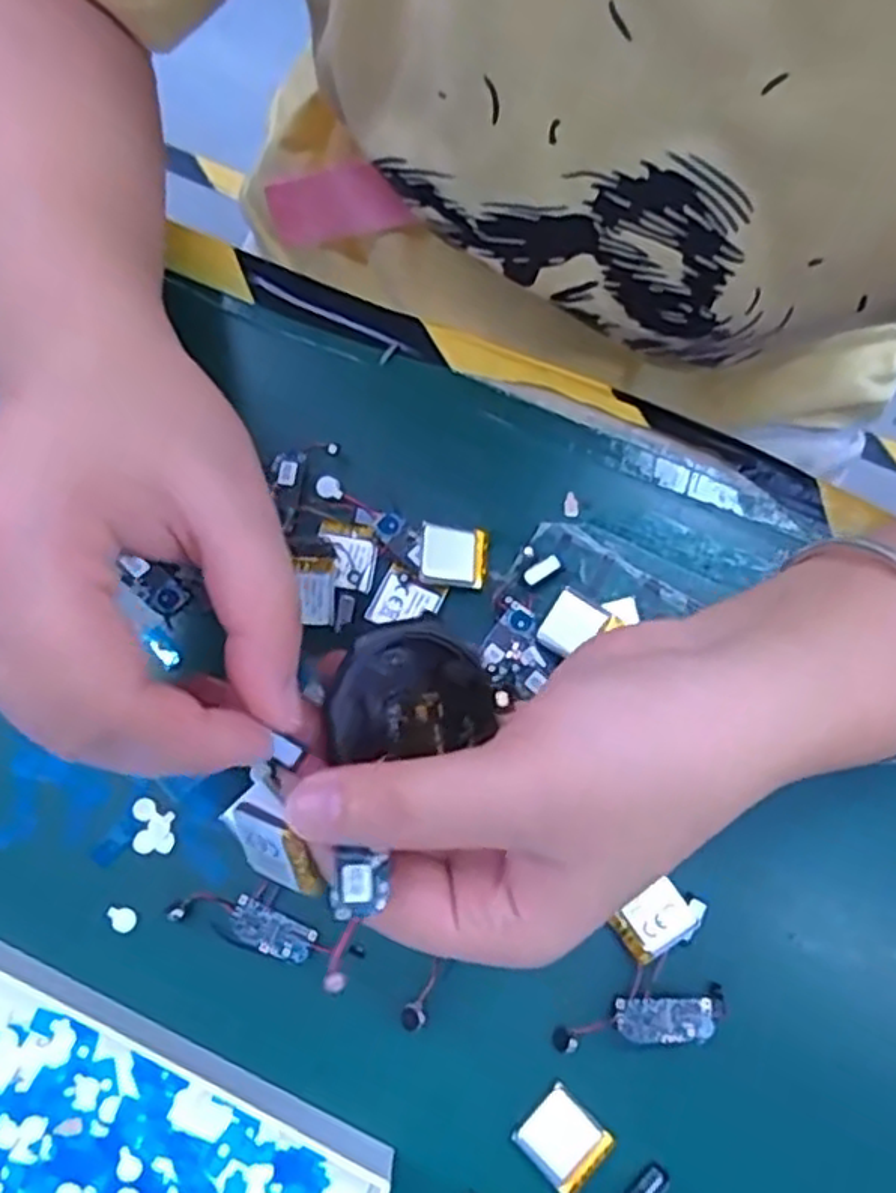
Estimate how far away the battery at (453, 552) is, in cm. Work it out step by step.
Edge pixels: (419, 557), (487, 557)
Real size: about 2.3 cm
Size in the image = 487 - 419 = 68 px
Focal length: about 860 px
Distance from the camera = focal length * real size / size in the image = 860 * 2.3 / 68 = 29.1 cm
